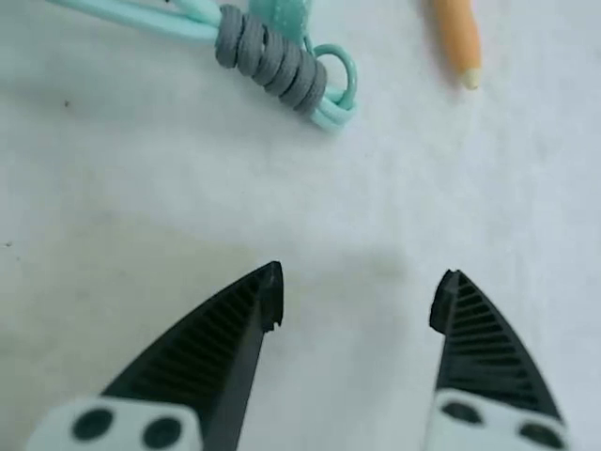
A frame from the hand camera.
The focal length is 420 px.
Query: Is the spot at column 413, row 311 farther from the camera than the spot at column 468, row 290, or is it the other way around?
Result: spot at column 413, row 311
Query: Is the spot at column 357, row 137 farther from the camera than the grey wrap at column 277, row 66, or is it the other way around?
Result: spot at column 357, row 137
Query: Estimate, in the real 3D scene, the distance from the grey wrap at column 277, row 66 to the spot at column 384, row 152. Give it in cm. Leave out the unit.
Result: 5.8
Query: Distance of the spot at column 567, row 154 from the lens? Give it in cm. Leave out the unit.
Result: 17.0
Query: depth from camera for the spot at column 353, row 141
Give it in cm. Leave out the unit.
Result: 16.5
